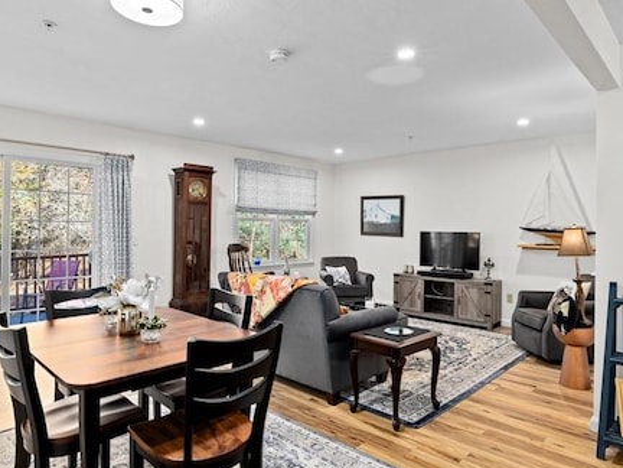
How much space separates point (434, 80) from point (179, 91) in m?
2.30

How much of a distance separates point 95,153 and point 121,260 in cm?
130

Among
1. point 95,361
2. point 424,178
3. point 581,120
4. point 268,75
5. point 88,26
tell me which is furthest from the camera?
point 424,178

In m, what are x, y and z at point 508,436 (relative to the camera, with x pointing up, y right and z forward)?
(-1.35, 1.31, 2.92)

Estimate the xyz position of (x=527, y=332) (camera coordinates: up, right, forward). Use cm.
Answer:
(-107, 234, 472)

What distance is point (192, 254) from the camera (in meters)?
5.74

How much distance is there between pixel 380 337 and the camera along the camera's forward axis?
3.24 meters

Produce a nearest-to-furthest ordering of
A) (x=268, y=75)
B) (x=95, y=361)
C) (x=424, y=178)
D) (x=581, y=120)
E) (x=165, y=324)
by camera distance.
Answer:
(x=95, y=361)
(x=165, y=324)
(x=268, y=75)
(x=581, y=120)
(x=424, y=178)

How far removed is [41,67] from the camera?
3.42 metres

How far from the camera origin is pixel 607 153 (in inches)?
113

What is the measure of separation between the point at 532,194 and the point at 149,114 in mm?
5053

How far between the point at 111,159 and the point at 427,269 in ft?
15.9

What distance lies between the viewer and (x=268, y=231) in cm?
734

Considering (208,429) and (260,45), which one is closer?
(208,429)

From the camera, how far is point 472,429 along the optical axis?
3.01 meters

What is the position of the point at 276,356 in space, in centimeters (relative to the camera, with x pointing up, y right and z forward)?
(-54, -16, 192)

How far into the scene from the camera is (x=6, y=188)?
467 cm

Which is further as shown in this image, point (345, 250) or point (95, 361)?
point (345, 250)

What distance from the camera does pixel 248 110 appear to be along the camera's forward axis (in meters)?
4.65

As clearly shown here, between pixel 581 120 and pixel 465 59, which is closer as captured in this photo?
pixel 465 59

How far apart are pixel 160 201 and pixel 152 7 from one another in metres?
3.81

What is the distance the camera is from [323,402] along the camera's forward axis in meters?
3.43

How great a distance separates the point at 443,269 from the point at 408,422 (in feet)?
12.7
